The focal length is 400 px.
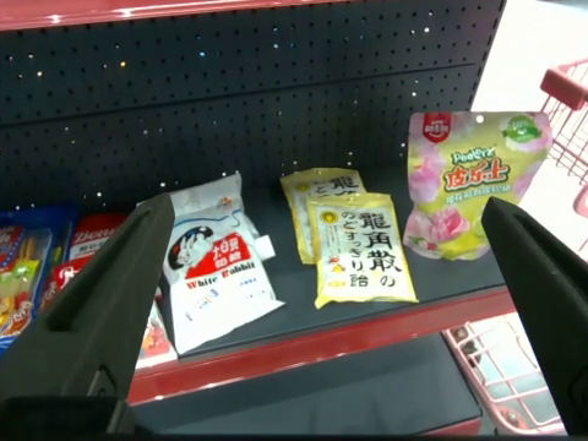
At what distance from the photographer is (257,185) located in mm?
674

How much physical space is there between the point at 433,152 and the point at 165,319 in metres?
0.387

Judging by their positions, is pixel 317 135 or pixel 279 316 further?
pixel 317 135

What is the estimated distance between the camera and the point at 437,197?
50.9 centimetres

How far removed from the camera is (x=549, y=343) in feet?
0.308

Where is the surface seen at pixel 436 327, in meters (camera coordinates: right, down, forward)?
(0.192, 0.145, 0.535)

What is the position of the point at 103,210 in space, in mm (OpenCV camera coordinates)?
(-302, -16, 640)

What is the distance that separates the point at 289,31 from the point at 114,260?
19.96 inches

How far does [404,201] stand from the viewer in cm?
64.7

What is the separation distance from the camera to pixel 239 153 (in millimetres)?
634

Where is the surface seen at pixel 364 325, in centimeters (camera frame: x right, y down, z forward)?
(8.9, 13.4, 50.6)

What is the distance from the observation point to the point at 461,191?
1.668ft

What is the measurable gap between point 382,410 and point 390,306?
40.0 cm

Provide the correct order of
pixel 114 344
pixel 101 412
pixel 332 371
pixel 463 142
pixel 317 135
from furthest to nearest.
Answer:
1. pixel 332 371
2. pixel 317 135
3. pixel 463 142
4. pixel 114 344
5. pixel 101 412

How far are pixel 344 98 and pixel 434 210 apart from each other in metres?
0.224

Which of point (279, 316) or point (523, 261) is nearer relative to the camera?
point (523, 261)

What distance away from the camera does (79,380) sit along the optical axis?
7.2 cm

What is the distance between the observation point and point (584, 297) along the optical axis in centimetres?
8.8

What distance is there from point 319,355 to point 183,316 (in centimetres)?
17.7

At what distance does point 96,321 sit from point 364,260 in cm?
47.6

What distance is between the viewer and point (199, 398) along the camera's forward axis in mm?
809

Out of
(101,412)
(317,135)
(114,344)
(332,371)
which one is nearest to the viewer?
(101,412)

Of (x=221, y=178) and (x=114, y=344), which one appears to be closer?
(x=114, y=344)
